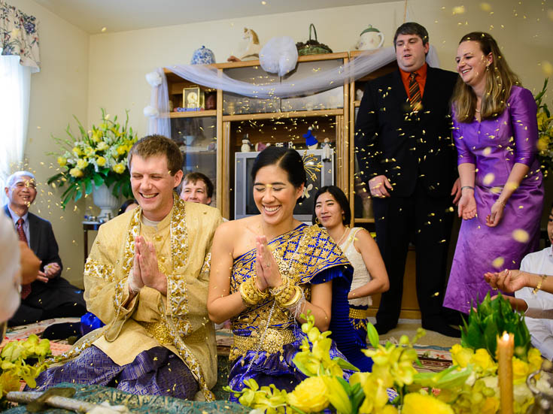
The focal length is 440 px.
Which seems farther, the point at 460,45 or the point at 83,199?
the point at 83,199

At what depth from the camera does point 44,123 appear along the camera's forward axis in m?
4.87

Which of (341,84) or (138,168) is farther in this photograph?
(341,84)

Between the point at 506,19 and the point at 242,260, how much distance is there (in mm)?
4113

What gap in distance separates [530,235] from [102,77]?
5.14 meters

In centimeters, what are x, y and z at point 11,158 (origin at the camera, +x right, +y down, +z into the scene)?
(-263, -48, 435)

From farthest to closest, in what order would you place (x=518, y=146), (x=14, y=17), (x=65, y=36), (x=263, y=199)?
1. (x=65, y=36)
2. (x=14, y=17)
3. (x=518, y=146)
4. (x=263, y=199)

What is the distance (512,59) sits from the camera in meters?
4.29

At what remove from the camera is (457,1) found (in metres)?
4.42

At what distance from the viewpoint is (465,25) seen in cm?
444

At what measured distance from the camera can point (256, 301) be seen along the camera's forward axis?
4.77 feet

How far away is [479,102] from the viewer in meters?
2.57

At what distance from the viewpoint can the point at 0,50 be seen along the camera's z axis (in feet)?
13.6

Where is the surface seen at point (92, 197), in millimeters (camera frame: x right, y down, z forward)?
(-2200, -117, 5242)

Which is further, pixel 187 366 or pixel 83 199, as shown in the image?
pixel 83 199

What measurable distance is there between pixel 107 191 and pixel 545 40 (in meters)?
4.69

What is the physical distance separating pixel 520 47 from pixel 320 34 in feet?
6.54

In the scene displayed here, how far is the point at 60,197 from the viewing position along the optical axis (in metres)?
4.99

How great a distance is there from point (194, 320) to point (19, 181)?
2.70m

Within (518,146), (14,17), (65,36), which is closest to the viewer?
(518,146)

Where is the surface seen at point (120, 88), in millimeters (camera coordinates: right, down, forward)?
(-1977, -1502, 5529)

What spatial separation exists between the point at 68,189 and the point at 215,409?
4.55 m

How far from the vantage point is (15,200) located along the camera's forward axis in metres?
3.65
